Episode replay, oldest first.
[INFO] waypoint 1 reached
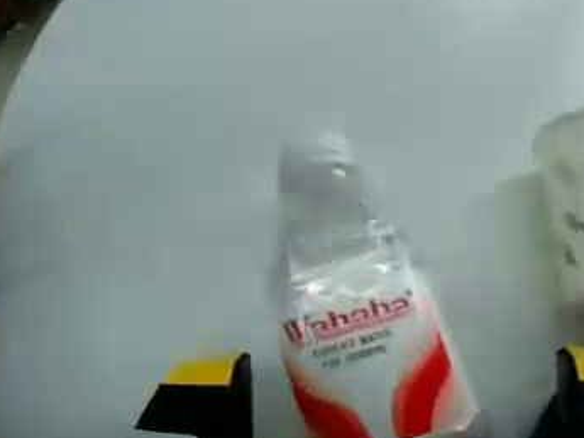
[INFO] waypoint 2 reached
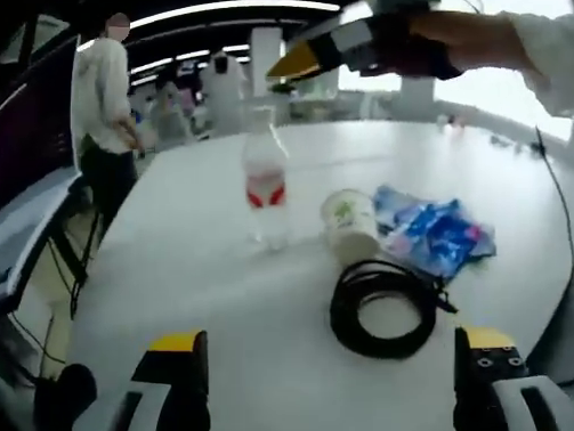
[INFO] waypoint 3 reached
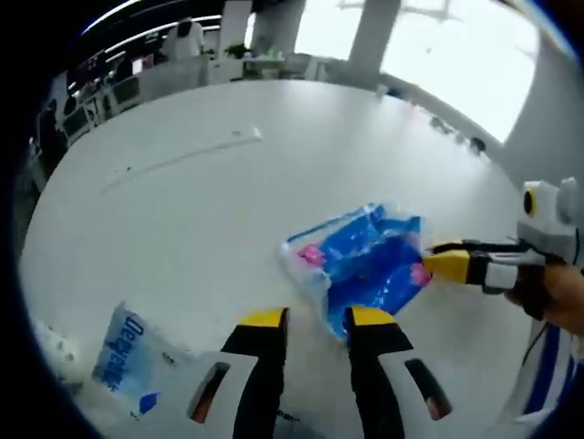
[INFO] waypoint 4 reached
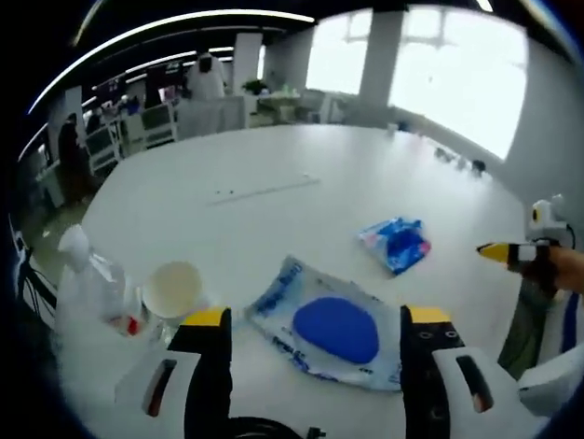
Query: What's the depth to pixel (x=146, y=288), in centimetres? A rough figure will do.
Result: 16
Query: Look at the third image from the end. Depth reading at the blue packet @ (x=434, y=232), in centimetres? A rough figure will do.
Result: 27
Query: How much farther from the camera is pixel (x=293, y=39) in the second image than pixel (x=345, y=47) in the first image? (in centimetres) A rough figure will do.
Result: 451
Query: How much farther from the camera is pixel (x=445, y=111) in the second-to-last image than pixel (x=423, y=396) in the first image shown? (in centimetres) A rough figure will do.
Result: 131
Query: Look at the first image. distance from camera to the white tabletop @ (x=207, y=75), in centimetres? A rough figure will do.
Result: 23
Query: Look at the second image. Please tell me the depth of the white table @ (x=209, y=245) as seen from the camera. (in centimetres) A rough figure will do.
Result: 34
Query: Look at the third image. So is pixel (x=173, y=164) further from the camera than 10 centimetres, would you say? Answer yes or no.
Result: Yes.
